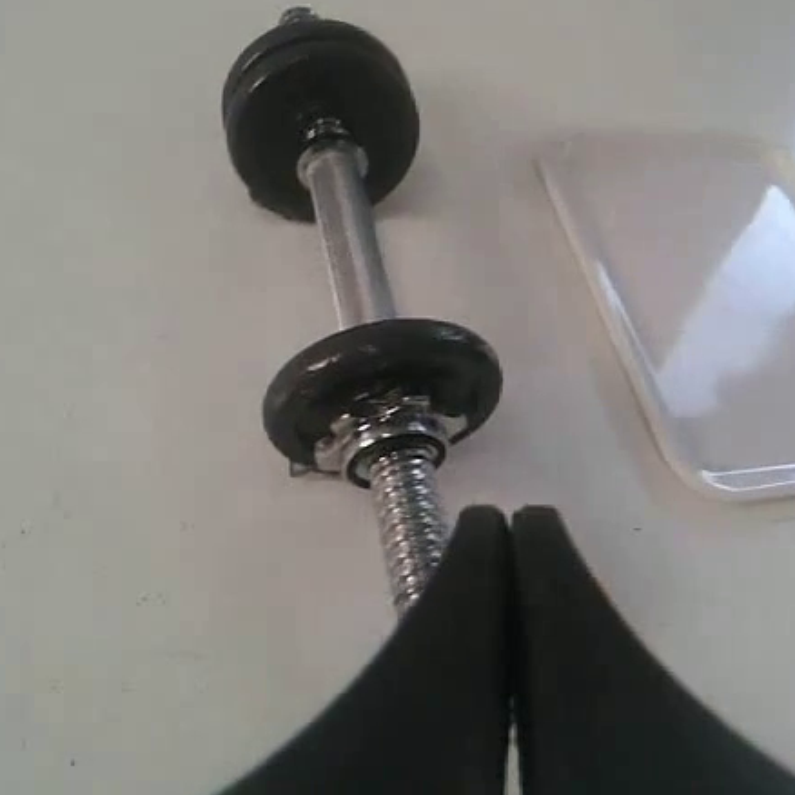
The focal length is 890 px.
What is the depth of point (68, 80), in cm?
50.3
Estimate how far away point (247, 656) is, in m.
0.316
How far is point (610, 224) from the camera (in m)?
0.535
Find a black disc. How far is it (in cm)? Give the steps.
Position in the image: (436, 360)
Edge pixels: (263, 409), (497, 366)
Span in pixels = sqrt((497 - 263)**2 + (409 - 366)**2) = 238 px
Physical span ~ 8.9 cm
Depth = focal length * physical span / span in pixels = 890 * 8.9 / 238 = 33.3 cm
